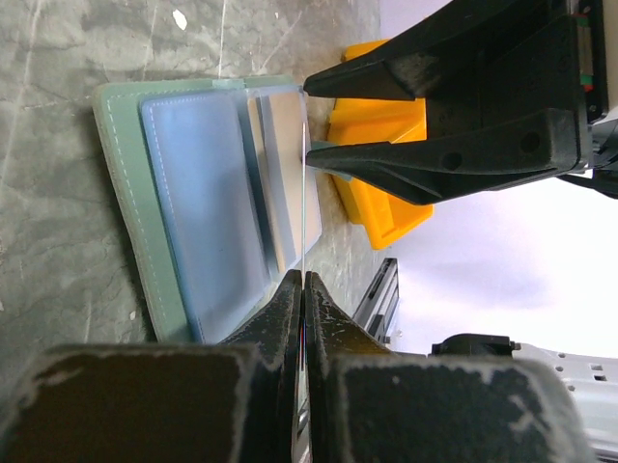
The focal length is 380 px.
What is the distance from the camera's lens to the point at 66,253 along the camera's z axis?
10.1 cm

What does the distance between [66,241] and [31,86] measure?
0.040m

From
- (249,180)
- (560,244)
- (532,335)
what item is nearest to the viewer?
(249,180)

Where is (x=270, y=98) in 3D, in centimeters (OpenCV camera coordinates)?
(-1.7, -6.3, 17.7)

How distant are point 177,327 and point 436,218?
0.576 meters

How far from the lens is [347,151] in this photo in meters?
0.197

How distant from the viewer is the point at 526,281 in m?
0.614

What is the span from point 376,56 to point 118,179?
14.1cm

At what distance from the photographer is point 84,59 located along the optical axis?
10.6 centimetres

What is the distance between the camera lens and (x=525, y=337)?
2.093 feet

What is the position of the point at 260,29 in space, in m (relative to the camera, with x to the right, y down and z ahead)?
(-0.026, -0.111, 0.203)

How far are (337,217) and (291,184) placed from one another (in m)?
0.146

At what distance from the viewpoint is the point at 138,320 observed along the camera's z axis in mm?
124

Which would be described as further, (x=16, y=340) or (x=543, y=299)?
(x=543, y=299)

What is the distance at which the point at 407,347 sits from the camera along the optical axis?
0.725 meters

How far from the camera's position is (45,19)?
9.6 centimetres

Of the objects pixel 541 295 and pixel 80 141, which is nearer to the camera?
pixel 80 141

